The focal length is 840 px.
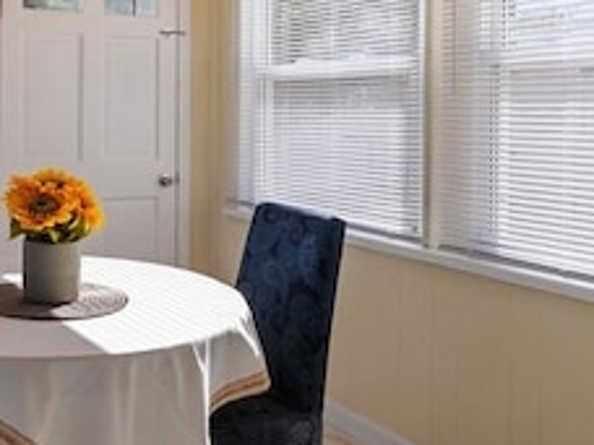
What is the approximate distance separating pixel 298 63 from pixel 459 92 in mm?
975

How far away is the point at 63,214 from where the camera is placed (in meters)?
2.07

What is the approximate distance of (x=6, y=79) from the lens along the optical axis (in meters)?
3.75

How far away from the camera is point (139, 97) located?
4.18 metres

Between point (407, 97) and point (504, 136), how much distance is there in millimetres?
452

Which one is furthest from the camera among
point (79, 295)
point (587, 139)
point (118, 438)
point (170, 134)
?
point (170, 134)

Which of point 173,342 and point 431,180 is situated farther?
point 431,180

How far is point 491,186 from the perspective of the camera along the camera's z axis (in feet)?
10.3

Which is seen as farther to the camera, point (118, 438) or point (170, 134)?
point (170, 134)

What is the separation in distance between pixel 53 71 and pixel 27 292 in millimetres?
2031

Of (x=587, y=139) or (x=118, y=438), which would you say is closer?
(x=118, y=438)

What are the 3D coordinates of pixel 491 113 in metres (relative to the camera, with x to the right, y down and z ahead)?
(0.64, -0.39, 3.10)

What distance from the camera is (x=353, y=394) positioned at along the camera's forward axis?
12.3 feet

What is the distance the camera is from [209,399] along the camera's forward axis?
203cm

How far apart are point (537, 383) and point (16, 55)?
2499mm

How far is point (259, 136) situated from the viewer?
13.8 feet

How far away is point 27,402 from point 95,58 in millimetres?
2607

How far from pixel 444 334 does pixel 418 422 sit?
37 centimetres

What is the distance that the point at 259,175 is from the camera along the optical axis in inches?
167

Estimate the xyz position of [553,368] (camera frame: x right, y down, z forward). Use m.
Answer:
(0.74, 0.42, 2.95)

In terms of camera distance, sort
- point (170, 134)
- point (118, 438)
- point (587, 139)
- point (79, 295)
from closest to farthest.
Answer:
point (118, 438) → point (79, 295) → point (587, 139) → point (170, 134)

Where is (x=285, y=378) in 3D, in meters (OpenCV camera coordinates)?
(-0.05, 0.44, 2.59)

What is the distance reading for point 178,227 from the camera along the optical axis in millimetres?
4423
